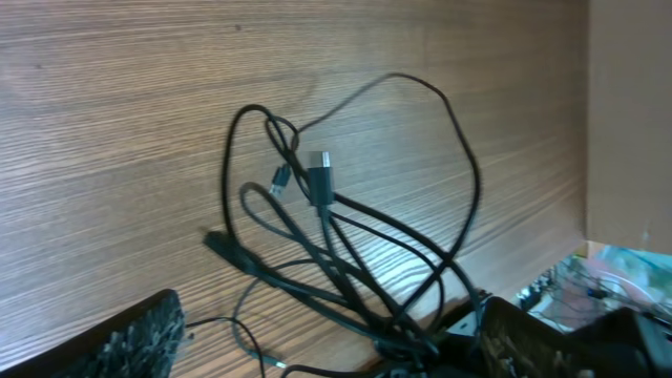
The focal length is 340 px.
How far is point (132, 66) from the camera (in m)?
0.292
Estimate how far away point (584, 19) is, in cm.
67.5
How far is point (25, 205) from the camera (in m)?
0.266
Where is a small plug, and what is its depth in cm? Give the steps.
Position in the image: (284, 172)
Edge pixels: (274, 196), (286, 164)
Span in pixels = √((286 − 274)² + (196 − 164)²) = 34 px
Physical span ≈ 3.8 cm
Depth = focal length × physical span / span in pixels = 340 × 3.8 / 34 = 38.0 cm
